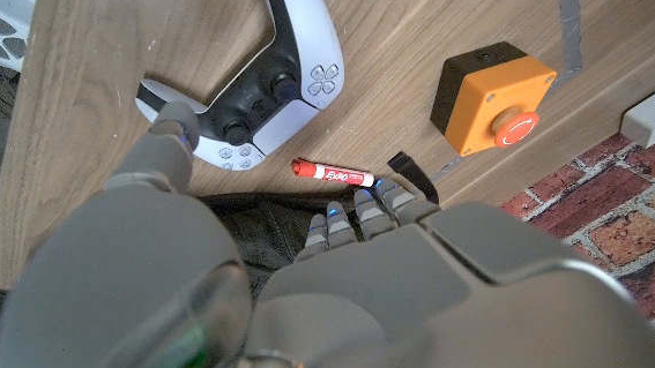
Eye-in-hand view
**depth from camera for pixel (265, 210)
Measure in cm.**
About 28.9 centimeters from the camera.

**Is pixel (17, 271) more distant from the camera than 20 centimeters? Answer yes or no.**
Yes

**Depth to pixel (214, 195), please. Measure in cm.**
The depth is 30.8 centimeters.

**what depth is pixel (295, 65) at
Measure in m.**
0.182 meters from the camera.

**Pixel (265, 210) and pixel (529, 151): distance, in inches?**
About 18.2 inches, straight-line.

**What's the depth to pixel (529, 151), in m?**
Around 0.474 meters.

